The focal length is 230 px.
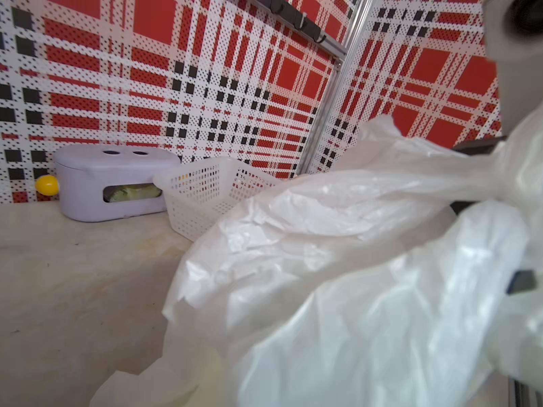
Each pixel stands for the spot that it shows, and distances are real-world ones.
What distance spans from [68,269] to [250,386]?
397mm

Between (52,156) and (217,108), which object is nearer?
(52,156)

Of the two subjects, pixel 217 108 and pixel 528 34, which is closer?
pixel 528 34

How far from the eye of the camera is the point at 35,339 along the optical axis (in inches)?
10.13

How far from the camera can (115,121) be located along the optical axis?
0.471 metres

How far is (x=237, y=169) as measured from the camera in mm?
616

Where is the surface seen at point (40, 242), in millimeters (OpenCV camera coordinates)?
(-355, 56, 357)

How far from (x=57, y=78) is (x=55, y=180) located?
0.525 ft

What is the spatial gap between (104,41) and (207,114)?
0.233m

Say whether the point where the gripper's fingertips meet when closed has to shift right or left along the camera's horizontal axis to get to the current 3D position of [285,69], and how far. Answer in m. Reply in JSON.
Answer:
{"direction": "right", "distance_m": 0.041}

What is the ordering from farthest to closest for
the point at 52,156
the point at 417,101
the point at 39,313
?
the point at 417,101 > the point at 52,156 > the point at 39,313

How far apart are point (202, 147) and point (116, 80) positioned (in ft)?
0.770

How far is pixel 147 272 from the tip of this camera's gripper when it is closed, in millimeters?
345

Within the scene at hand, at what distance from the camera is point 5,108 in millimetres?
368

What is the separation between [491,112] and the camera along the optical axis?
529mm

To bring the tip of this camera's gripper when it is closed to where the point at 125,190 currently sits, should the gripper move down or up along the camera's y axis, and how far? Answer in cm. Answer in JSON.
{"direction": "up", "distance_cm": 7.2}

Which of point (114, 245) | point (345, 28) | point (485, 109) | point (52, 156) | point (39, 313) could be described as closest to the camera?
point (39, 313)

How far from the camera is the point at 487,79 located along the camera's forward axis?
1.733ft

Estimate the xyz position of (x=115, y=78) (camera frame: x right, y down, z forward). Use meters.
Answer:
(-0.294, -0.222, 0.434)

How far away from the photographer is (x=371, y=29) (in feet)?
2.296

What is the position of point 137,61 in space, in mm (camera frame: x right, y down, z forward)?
(-257, -256, 440)

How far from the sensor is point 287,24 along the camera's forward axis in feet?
1.831

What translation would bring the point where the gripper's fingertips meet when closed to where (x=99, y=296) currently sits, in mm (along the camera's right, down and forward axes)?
(-237, 69, 221)

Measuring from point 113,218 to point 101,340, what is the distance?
221mm

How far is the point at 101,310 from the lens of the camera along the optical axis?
11.90 inches

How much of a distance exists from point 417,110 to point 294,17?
1.332ft

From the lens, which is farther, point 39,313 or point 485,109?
point 485,109
